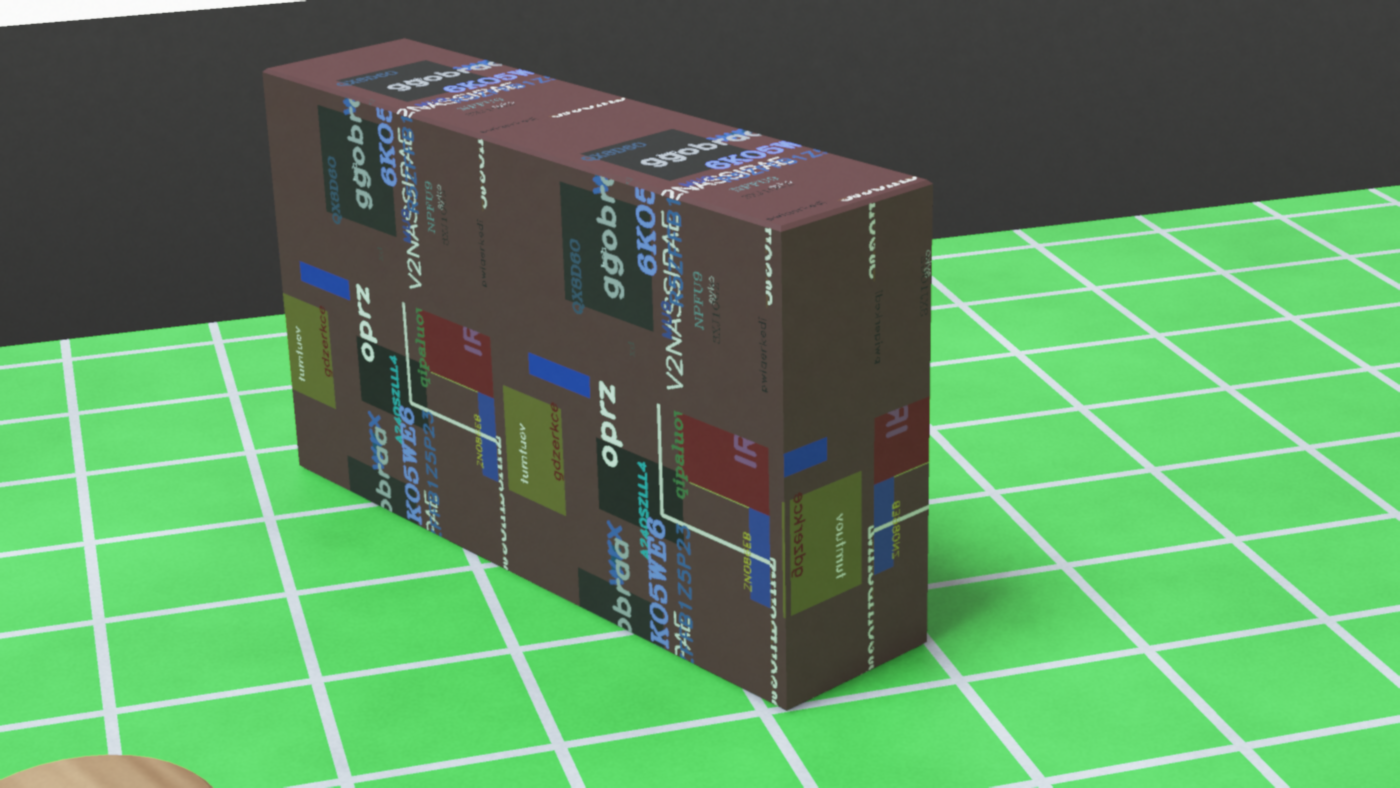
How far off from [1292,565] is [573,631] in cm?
15.3

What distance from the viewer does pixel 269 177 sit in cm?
364.4

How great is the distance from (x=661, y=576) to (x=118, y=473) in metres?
0.163

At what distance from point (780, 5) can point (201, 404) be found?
4092mm

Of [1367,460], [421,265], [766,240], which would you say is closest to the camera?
[766,240]

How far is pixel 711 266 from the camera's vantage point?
441 millimetres

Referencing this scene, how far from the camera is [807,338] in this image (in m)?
0.436

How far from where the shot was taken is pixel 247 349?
64.9 cm

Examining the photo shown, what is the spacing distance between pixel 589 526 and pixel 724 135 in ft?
0.275

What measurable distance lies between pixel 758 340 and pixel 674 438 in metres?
0.035

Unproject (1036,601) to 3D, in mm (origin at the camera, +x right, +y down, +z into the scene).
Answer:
(70, 43, 501)

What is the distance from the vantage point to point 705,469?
1.503ft

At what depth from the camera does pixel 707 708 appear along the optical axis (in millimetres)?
463

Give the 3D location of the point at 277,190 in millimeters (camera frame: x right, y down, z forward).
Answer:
(-96, -46, 547)

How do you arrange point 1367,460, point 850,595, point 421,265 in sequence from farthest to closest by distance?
1. point 1367,460
2. point 421,265
3. point 850,595

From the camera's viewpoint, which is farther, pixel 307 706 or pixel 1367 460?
pixel 1367 460

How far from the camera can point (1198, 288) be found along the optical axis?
676 mm

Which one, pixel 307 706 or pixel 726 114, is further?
pixel 726 114

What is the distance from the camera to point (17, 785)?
13.26 inches

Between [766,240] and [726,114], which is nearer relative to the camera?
[766,240]

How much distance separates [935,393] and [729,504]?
0.163m

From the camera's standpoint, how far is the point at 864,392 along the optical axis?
0.451 metres

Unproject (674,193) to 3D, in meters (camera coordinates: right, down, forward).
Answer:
(-0.005, -0.037, 0.444)
